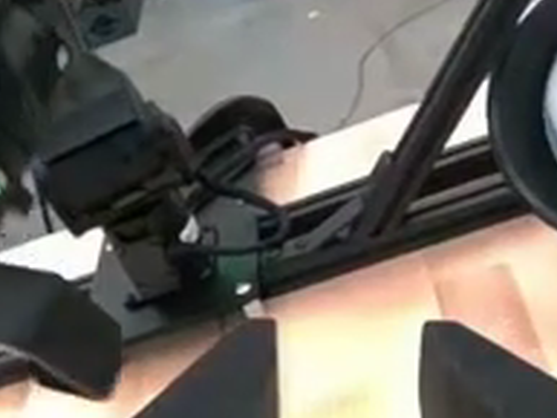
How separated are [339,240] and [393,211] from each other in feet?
0.130

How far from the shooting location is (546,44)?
1.311 feet

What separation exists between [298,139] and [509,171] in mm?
372

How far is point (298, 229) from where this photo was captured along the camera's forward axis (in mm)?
634

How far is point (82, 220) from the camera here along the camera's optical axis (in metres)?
0.568

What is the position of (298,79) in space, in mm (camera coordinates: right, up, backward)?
(63, 426, -3078)

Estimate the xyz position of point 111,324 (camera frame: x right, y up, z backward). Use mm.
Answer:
(-58, -40, -321)

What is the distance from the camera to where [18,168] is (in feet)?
1.149

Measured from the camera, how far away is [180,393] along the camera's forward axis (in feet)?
0.277

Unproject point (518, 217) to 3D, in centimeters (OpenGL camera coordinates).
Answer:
(14.8, -0.5, -58.3)

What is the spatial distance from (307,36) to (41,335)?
314.8 centimetres

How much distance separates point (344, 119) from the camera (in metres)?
2.726

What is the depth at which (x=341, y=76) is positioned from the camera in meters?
2.975

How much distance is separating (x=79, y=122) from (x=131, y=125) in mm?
30

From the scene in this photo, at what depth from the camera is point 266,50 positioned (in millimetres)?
3373

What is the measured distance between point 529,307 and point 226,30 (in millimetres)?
3287

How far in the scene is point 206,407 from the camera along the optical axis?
0.081 m
